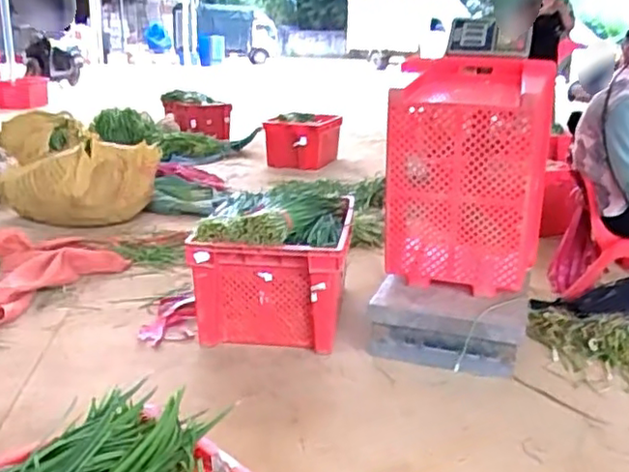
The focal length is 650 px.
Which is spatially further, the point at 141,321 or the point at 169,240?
the point at 169,240

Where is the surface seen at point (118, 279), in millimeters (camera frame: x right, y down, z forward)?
(-713, 156, 2364)

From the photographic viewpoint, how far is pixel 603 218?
215.2 cm

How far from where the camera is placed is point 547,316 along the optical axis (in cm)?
203.6

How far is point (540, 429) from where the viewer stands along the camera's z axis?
1464mm

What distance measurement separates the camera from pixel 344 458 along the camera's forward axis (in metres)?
1.388

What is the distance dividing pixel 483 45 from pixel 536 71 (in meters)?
0.293

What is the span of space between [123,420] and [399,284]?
1147mm

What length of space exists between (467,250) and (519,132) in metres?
0.352

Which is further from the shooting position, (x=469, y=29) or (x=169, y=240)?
(x=169, y=240)

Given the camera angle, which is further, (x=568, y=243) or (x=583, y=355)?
(x=568, y=243)

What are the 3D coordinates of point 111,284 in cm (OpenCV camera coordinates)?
(-72.2, 17.4, 231.6)

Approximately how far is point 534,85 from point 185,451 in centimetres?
129.9

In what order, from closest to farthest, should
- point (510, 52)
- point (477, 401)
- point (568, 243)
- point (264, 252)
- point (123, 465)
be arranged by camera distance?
point (123, 465)
point (477, 401)
point (264, 252)
point (510, 52)
point (568, 243)

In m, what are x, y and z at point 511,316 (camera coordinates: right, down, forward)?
(0.519, 0.213, 1.712)

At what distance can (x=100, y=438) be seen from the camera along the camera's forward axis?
0.857 m

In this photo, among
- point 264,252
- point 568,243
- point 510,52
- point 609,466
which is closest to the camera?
point 609,466

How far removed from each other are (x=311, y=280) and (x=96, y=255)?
1.096 metres

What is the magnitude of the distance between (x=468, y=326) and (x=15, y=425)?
3.733 feet

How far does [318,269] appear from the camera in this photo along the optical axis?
1741 millimetres

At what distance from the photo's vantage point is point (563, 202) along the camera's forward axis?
8.472ft

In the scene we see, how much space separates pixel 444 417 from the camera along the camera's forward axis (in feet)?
5.036

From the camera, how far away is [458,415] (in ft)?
5.024
